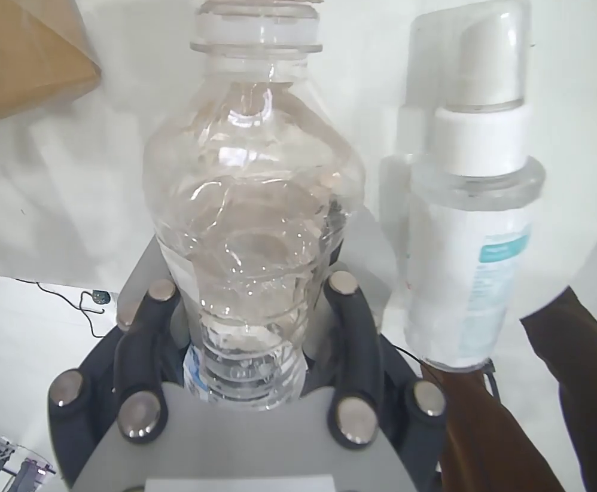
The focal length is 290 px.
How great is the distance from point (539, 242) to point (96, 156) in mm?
221

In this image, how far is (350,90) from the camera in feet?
0.349

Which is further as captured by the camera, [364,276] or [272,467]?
[364,276]

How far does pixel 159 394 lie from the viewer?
0.060m

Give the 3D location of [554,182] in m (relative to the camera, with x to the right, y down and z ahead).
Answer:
(0.104, -0.026, 0.121)

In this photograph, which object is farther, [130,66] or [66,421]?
[130,66]

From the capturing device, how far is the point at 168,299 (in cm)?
8.2

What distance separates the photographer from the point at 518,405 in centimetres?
130.8

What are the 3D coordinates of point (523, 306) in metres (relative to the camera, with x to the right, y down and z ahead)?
(0.118, 0.032, 0.164)

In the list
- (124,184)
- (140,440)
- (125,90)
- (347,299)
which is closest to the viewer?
(140,440)

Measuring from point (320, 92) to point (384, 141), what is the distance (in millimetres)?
33

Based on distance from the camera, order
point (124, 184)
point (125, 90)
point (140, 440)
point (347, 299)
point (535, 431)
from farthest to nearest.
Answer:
point (535, 431) → point (124, 184) → point (125, 90) → point (347, 299) → point (140, 440)

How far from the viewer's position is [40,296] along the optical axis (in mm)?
1237

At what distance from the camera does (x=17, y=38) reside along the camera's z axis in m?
0.068

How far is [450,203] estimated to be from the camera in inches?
3.70

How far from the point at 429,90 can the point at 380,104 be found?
1.8 cm

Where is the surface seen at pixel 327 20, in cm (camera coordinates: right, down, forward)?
(1.1, -7.8, 9.2)

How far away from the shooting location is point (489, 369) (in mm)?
1135

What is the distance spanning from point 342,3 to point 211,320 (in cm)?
11.2

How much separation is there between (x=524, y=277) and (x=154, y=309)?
17.0 cm

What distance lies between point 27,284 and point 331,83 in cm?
173.2

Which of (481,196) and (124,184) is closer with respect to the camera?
(481,196)

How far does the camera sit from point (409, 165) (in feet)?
0.403
